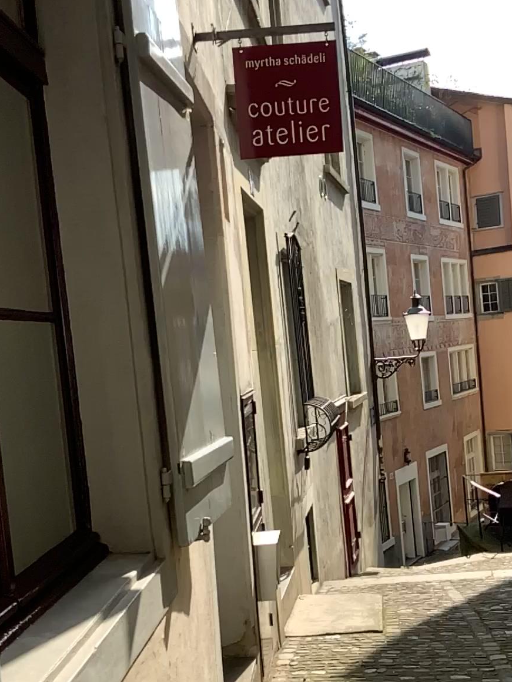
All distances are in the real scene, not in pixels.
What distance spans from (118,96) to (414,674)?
3.40 meters

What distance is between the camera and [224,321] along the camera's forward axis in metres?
4.70

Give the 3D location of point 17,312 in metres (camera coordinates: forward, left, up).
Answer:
(2.63, 0.65, 0.08)

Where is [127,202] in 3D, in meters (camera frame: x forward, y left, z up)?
(2.57, 0.34, 0.37)

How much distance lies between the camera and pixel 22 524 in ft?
8.13

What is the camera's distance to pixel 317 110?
408 cm

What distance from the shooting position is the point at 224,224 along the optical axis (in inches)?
186

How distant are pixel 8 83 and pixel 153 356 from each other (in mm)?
777

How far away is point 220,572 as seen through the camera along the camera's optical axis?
183 inches

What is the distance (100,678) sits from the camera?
6.14 feet

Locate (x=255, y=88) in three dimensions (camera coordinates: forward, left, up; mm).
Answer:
(4102, -1, 1082)

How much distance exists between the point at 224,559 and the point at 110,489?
2340 millimetres

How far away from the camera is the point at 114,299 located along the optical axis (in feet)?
8.26

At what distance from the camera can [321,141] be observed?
410 cm

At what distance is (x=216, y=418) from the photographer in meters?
4.63
